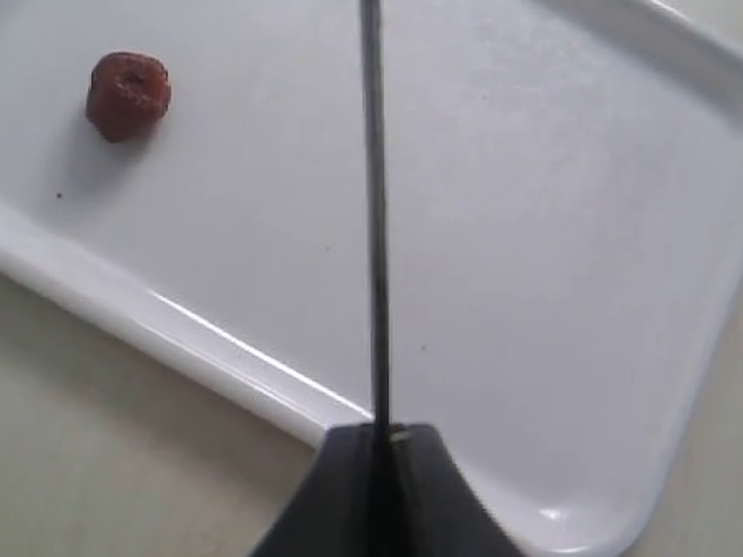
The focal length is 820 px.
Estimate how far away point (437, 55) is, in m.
0.28
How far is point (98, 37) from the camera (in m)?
0.26
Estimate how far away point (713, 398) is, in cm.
26.6
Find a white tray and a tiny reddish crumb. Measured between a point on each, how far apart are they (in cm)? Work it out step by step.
White tray: at (587, 150), depth ≈ 28.1 cm
Tiny reddish crumb: at (130, 92), depth ≈ 24.0 cm
Difference in the image plane ≈ 14.5 cm
Depth difference = 28.1 − 24.0 = 4.1 cm
Straight-line distance = √(difference in the image plane² + depth difference²) = √(14.5² + 4.1²) = 15.1 cm
